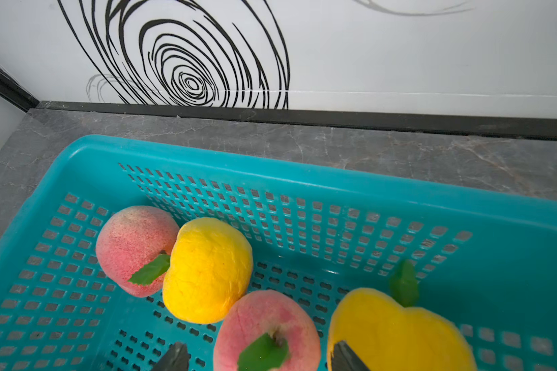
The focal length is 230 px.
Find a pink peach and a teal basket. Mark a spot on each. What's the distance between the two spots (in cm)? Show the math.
Pink peach: at (139, 232), depth ≈ 19.0 cm
Teal basket: at (49, 337), depth ≈ 19.7 cm
Gap in the image plane ≈ 11.9 cm
Depth gap = 19.7 - 19.0 = 0.7 cm
Distance = √(gap in the image plane² + depth gap²) = √(11.9² + 0.7²) = 11.9 cm
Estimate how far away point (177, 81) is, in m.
0.340
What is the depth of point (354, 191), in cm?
12.0
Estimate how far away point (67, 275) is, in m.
0.204
